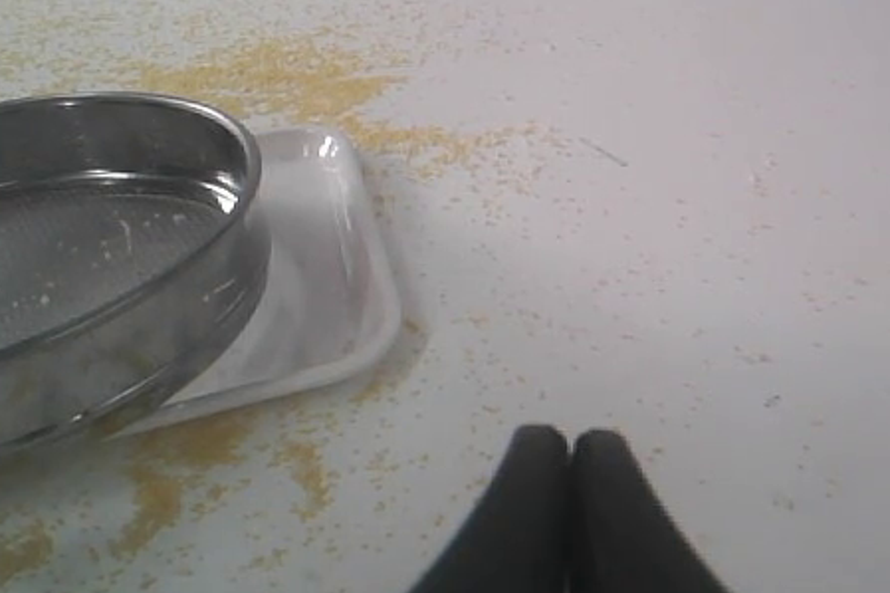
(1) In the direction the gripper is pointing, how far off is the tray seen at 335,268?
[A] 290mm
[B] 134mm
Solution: A
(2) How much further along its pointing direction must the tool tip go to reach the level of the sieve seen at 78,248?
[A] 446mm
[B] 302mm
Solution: B
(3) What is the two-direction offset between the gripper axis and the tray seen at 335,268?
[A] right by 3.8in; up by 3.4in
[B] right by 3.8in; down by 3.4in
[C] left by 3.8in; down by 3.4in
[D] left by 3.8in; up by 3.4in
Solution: C
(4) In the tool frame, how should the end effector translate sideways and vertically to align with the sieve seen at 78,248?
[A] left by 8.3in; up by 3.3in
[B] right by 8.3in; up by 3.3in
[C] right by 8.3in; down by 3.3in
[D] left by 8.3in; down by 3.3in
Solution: D
